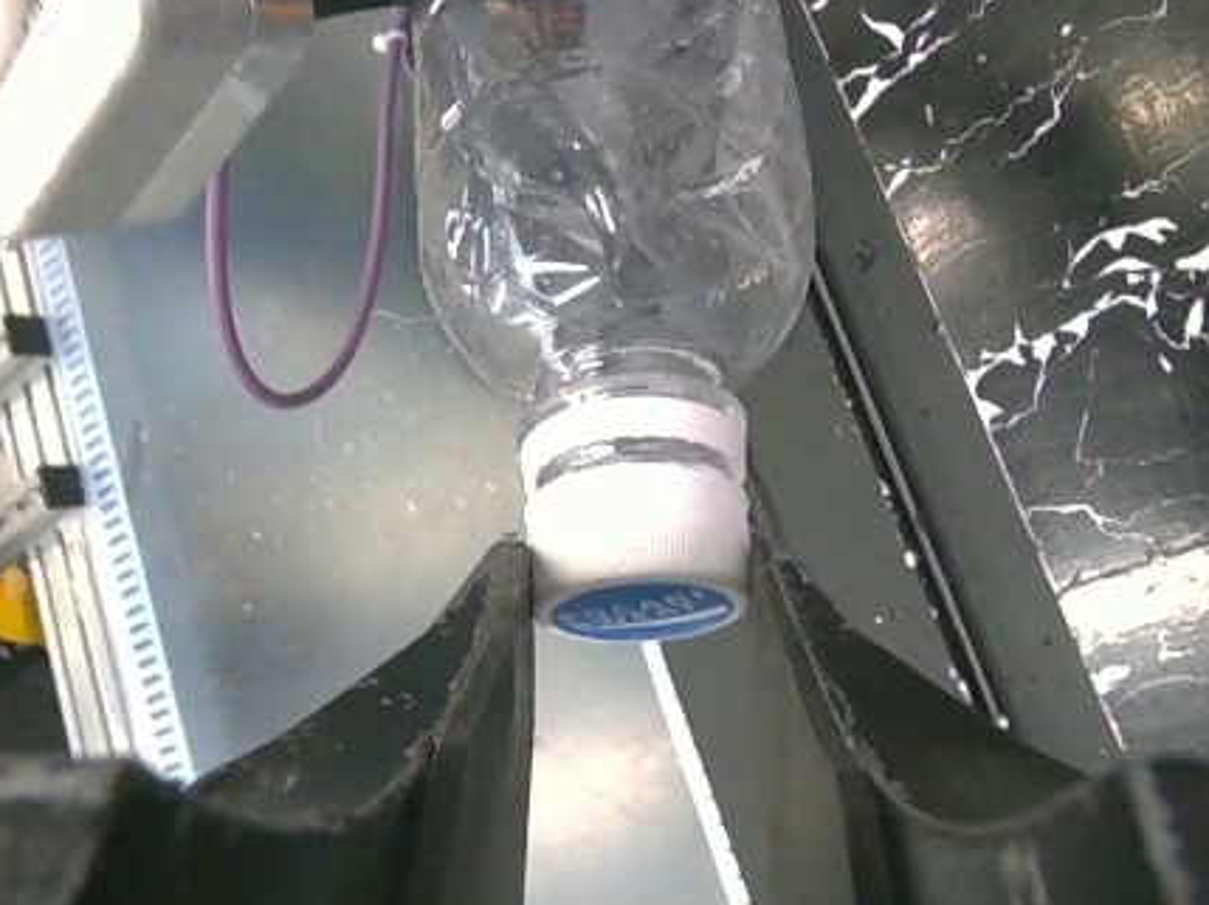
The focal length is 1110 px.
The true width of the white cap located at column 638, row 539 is 2.8 cm.
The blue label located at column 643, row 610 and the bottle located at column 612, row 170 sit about 6.0 cm from each other.
